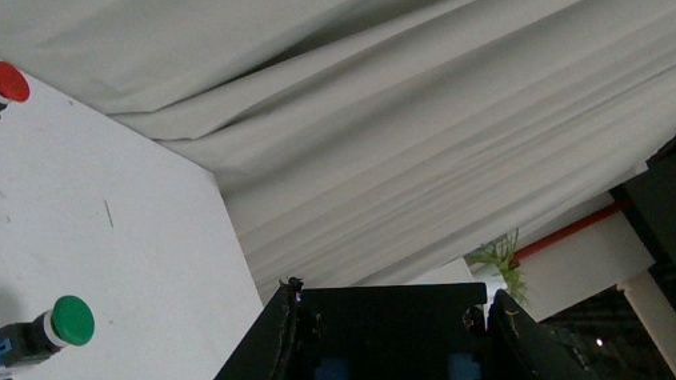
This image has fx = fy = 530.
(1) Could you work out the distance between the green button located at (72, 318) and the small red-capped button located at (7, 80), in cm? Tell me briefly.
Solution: Around 20.8cm.
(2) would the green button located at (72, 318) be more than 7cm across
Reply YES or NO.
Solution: NO
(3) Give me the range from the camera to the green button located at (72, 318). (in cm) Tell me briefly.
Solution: That's 38.4cm.
